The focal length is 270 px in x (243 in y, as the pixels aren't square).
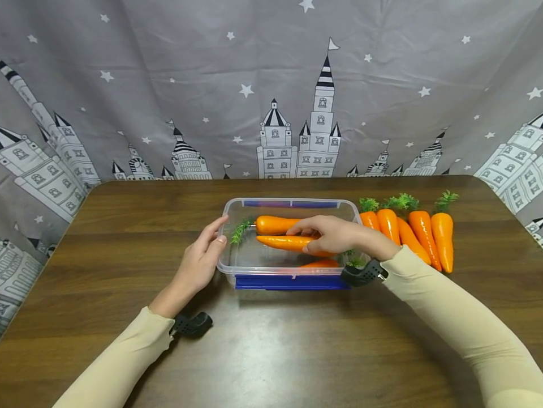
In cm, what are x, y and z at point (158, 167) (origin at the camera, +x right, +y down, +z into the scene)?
(-26.5, -9.7, 65.7)

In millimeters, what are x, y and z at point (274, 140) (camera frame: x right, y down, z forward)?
(7, -155, 602)

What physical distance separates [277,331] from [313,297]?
0.291ft

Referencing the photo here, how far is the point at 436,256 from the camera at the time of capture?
519mm

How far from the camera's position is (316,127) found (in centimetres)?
58.6

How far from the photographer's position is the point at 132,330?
37.4 centimetres

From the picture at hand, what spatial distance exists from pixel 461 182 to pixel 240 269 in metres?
0.645

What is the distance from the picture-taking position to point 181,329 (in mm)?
408

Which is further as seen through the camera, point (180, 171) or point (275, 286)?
point (180, 171)

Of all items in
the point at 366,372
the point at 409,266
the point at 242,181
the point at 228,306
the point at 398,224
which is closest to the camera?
the point at 409,266

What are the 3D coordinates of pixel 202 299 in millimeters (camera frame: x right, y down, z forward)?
(-119, 184, 478)

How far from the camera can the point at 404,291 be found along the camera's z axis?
0.372 meters

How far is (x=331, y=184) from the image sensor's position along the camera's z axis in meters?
0.700

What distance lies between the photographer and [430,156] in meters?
0.652

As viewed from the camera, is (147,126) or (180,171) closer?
(147,126)

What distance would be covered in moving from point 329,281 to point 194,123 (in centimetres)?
42.9

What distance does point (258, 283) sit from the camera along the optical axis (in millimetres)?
447

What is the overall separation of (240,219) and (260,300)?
174 mm

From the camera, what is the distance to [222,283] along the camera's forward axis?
1.641 ft

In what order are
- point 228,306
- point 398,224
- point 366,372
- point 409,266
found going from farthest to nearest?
point 398,224 > point 228,306 > point 366,372 > point 409,266

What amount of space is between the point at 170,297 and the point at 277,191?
14.21 inches

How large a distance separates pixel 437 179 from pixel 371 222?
12.41 inches

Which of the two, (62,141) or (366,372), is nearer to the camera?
(366,372)
